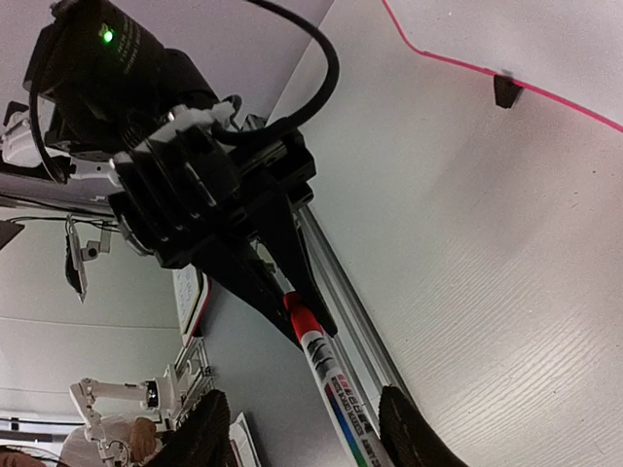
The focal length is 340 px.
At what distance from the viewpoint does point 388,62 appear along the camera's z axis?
403 millimetres

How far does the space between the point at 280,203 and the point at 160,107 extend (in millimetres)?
93

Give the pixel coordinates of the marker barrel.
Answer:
[331,379]

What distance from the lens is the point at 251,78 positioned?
2.042ft

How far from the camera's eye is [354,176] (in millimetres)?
442

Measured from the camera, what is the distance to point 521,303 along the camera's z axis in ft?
0.80

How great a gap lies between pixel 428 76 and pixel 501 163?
148mm

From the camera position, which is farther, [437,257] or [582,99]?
[437,257]

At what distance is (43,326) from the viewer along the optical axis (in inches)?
56.60

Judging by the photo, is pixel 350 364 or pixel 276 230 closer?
pixel 276 230

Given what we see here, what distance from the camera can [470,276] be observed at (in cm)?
29.1

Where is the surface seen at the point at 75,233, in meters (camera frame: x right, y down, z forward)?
(-0.542, -0.002, 0.669)

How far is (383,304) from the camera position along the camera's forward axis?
378 millimetres

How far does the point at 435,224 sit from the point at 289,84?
1.451ft

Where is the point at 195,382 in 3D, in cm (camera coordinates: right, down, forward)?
(-28.9, 39.4, 79.7)

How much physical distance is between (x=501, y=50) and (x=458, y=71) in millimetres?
105

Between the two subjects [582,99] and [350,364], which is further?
[350,364]

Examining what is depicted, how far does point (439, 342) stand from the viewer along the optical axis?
0.31 m
